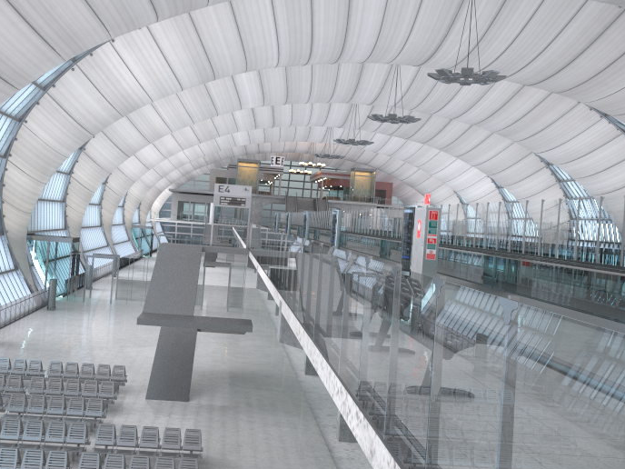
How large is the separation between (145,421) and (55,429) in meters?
4.24

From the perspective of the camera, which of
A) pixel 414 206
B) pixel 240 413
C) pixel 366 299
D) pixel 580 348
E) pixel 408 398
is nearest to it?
pixel 580 348

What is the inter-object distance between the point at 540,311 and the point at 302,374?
31.9m

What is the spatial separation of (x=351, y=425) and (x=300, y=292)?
4.48 meters

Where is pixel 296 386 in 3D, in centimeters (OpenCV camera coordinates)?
(-62, 577, 3083)

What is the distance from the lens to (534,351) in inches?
107

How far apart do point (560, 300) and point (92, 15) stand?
21140mm

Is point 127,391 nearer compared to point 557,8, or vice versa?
point 127,391

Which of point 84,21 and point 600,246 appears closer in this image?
point 600,246

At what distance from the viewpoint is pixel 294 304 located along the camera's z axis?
11.2 metres

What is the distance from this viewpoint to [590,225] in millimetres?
16399

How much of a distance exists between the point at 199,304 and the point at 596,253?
39119mm

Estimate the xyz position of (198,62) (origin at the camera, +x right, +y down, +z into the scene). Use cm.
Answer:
(-660, -997, 4607)

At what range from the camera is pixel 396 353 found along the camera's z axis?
4731 millimetres

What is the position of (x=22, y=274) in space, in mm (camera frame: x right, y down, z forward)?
(-17403, 2432, 47611)

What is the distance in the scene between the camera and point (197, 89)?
6216 cm

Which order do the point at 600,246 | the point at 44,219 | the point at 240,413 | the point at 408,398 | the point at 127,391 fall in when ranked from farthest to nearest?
the point at 44,219
the point at 127,391
the point at 240,413
the point at 600,246
the point at 408,398

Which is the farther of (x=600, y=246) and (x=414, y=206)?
(x=414, y=206)

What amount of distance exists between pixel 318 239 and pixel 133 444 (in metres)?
30.2

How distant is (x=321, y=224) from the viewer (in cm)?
6121

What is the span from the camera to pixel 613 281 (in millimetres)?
12132

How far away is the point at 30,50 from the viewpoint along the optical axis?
93.9 ft

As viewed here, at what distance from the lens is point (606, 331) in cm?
223
